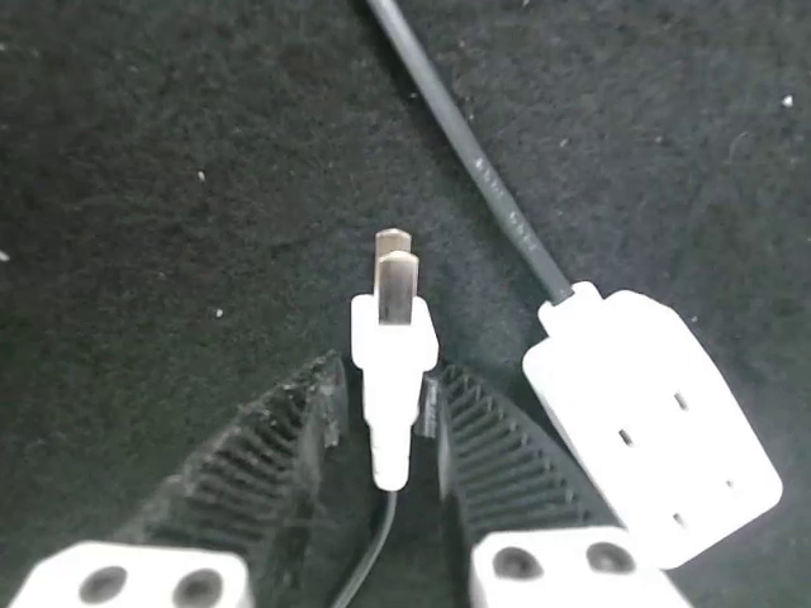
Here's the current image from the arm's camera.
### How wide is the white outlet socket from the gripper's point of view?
around 0.029 m

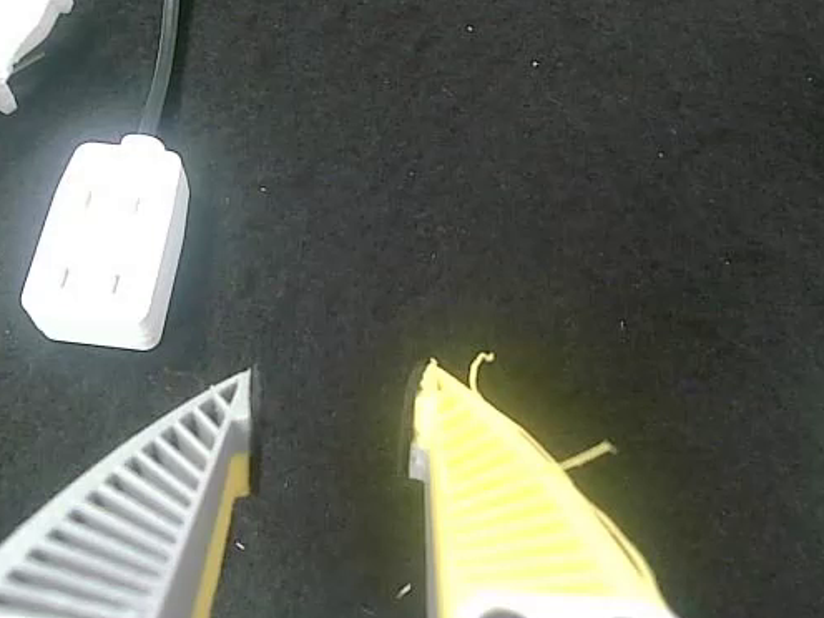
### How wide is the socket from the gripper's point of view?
around 0.033 m

